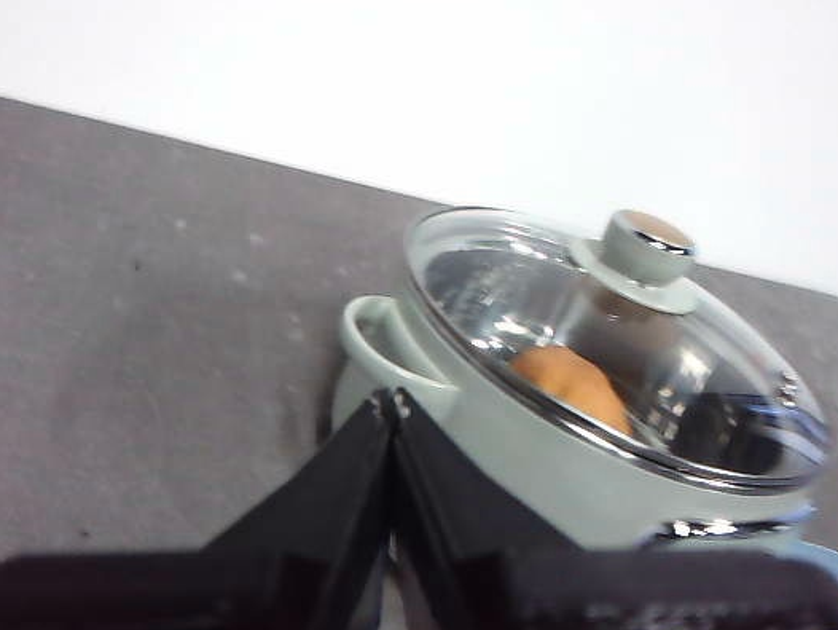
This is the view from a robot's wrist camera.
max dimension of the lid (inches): 9.4
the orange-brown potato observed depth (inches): 15.8
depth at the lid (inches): 16.9
